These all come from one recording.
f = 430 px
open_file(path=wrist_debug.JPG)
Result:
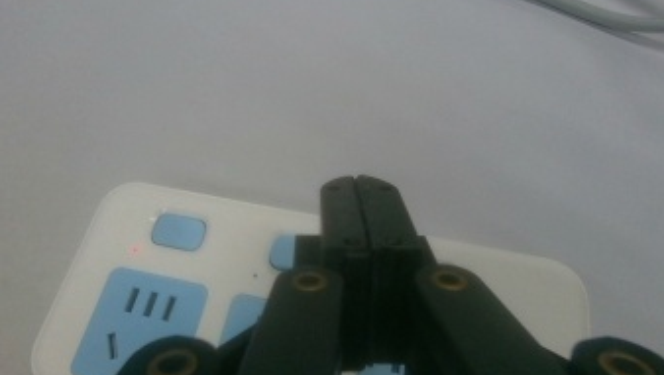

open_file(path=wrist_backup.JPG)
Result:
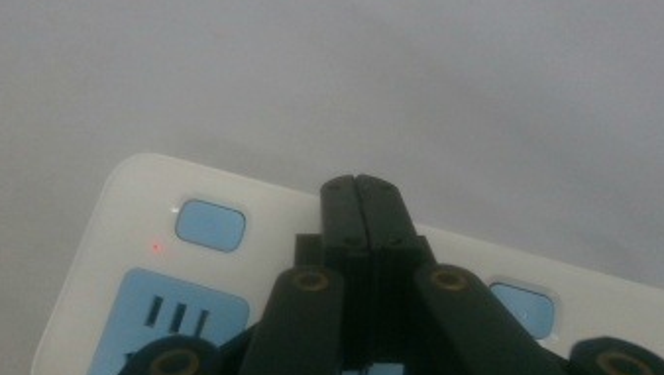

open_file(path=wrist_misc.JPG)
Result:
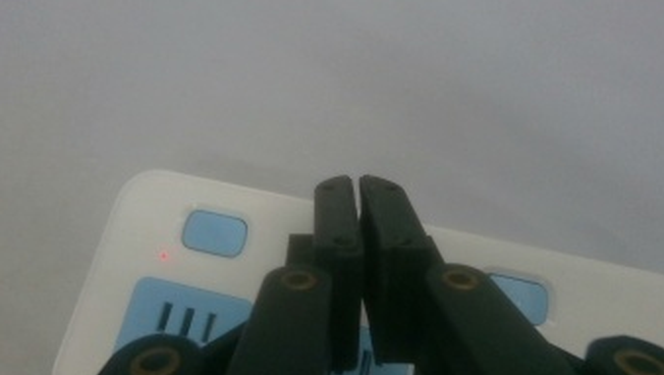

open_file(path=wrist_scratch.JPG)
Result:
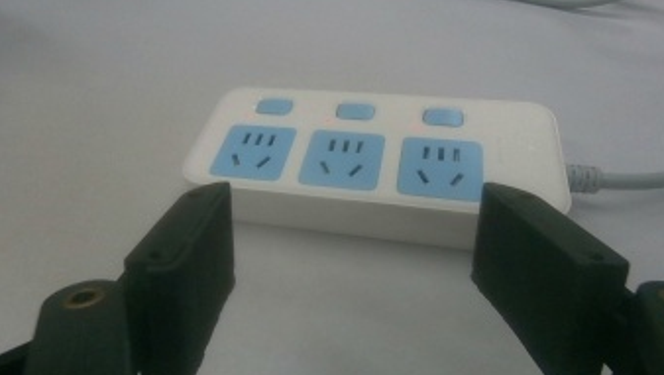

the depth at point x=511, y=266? 8.7 cm
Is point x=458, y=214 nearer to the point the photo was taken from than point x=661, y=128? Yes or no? Yes
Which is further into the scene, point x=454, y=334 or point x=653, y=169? Point x=653, y=169
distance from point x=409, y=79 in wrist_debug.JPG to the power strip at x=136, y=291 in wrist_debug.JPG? 14.9 cm
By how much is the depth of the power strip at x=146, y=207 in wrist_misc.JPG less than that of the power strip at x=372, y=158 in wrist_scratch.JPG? 6.6 cm
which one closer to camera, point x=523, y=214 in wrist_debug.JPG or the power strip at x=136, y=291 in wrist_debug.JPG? The power strip at x=136, y=291 in wrist_debug.JPG
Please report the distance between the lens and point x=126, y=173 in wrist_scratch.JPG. 23.4 cm
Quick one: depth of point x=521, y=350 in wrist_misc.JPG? 5.5 cm
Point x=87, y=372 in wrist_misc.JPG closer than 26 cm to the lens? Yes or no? Yes
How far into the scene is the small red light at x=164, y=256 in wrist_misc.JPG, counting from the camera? 11.7 cm
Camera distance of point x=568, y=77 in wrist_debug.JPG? 20.7 cm
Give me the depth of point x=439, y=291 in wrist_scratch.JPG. 17.8 cm
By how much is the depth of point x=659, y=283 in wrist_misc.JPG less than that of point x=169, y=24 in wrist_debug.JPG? 10.1 cm
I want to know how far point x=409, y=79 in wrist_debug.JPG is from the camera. 20.5 cm
